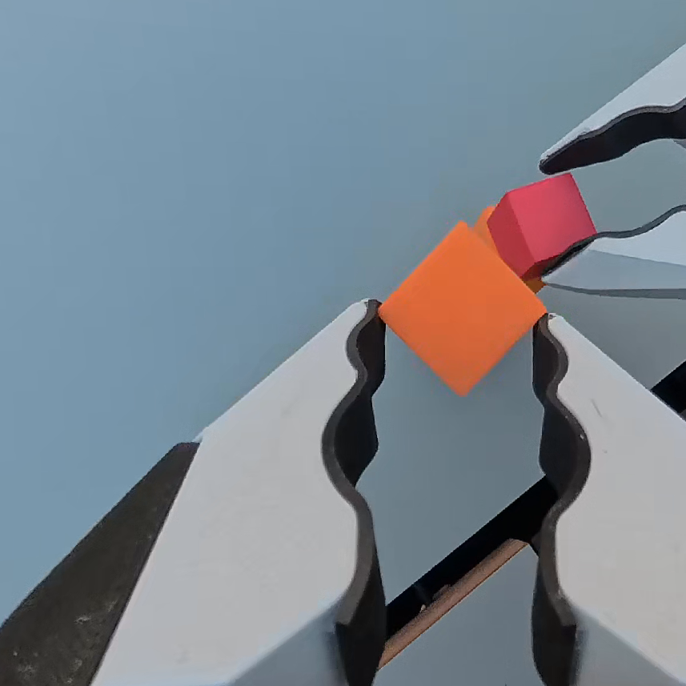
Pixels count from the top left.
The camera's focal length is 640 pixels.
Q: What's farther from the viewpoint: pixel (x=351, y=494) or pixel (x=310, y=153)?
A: Pixel (x=310, y=153).
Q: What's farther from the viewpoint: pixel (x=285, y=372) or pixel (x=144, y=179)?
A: Pixel (x=144, y=179).
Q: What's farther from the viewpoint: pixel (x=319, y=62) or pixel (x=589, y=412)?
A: Pixel (x=319, y=62).
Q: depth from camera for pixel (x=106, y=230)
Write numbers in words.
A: Three hundred twenty-eight millimetres.
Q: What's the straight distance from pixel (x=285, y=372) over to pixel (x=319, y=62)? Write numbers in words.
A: Two hundred eighty millimetres.
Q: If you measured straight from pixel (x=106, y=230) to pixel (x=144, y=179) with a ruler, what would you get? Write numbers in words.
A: Thirty millimetres.
